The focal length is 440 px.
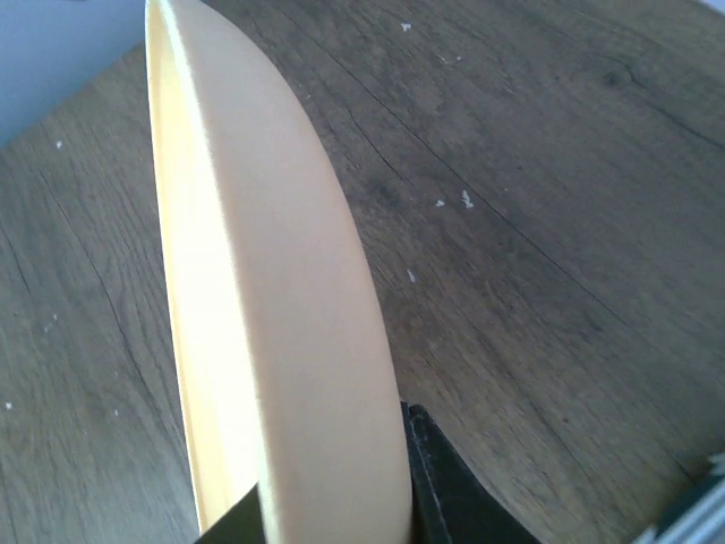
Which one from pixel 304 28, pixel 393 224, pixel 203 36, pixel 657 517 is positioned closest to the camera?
pixel 203 36

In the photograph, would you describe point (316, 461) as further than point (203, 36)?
No

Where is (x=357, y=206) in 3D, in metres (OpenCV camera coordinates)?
(-0.002, -0.051, 0.347)

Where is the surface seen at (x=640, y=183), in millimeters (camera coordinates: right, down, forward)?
(193, -61, 301)

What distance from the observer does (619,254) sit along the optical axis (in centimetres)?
28.9

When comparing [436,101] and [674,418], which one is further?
[436,101]

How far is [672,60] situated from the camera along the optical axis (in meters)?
0.33

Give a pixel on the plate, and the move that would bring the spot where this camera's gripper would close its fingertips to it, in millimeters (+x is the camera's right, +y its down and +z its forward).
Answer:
(271, 306), offset (-13, -30, -39)

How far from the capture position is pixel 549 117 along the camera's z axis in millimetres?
333

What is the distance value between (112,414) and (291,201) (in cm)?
34.9

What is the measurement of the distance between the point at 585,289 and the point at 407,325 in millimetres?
119

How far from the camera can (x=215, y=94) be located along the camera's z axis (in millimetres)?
67

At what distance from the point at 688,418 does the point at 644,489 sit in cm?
4.8

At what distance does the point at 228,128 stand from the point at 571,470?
0.28 metres

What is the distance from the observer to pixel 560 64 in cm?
34.6

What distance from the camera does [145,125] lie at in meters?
0.43

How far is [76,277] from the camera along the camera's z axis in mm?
391

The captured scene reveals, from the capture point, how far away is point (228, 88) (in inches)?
2.77
